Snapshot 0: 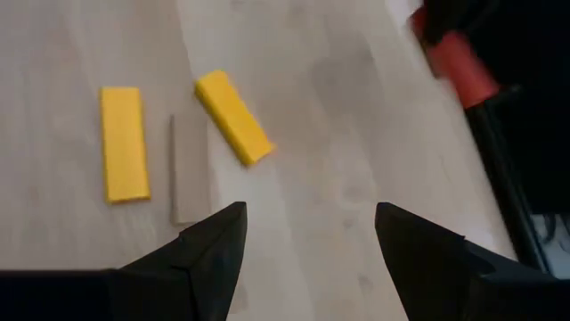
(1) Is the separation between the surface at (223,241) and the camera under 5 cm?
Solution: no
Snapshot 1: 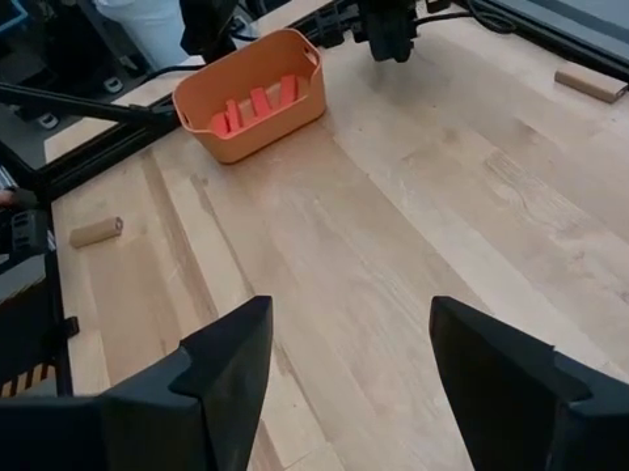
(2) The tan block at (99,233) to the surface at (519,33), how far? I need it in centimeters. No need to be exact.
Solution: 65
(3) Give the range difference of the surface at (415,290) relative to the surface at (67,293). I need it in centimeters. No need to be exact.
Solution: -14
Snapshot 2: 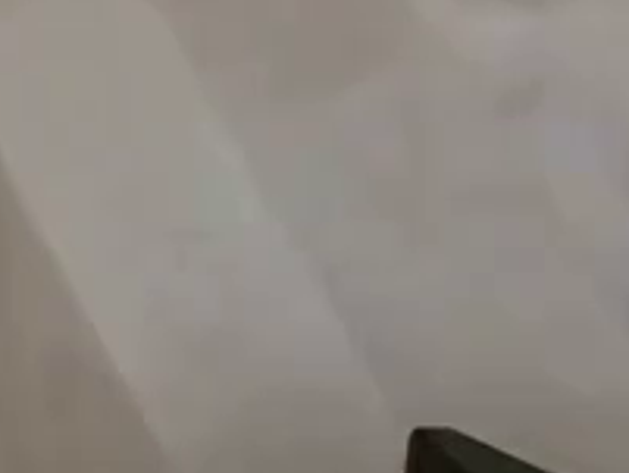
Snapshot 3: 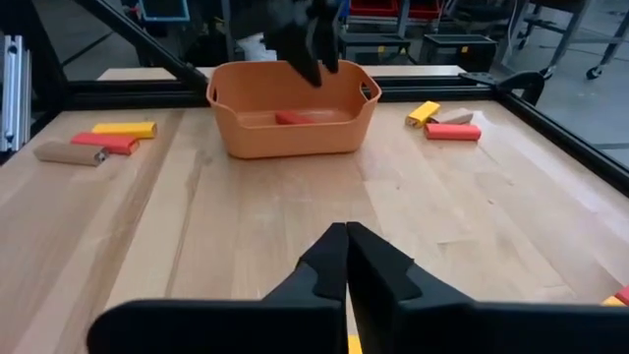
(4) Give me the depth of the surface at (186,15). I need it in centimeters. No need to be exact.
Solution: 212
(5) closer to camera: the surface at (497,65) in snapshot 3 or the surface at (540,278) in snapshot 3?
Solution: surface at (540,278) in snapshot 3
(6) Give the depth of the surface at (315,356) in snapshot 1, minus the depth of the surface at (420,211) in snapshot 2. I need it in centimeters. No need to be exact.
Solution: 20
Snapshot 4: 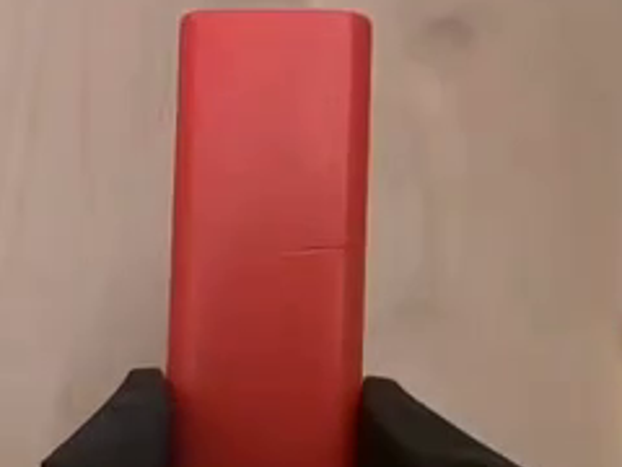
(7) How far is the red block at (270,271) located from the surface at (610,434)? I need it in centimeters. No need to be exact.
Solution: 15
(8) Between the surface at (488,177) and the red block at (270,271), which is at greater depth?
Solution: surface at (488,177)
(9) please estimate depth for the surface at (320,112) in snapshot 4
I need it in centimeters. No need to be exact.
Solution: 10
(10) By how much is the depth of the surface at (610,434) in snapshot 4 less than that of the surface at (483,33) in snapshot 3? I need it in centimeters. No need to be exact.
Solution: 308
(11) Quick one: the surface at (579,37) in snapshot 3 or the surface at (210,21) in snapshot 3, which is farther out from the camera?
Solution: surface at (579,37) in snapshot 3
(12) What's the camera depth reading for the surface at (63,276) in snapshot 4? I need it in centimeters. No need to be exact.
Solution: 20
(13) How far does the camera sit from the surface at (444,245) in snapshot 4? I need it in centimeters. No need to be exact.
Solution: 22
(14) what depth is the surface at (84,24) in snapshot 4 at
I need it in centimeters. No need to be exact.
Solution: 21
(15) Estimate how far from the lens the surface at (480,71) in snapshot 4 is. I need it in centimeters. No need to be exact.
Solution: 23
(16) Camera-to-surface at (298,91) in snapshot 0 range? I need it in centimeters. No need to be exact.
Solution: 26
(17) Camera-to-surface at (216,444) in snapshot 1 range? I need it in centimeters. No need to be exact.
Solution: 6
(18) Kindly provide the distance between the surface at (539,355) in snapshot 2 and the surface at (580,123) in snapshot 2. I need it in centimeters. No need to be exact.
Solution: 5
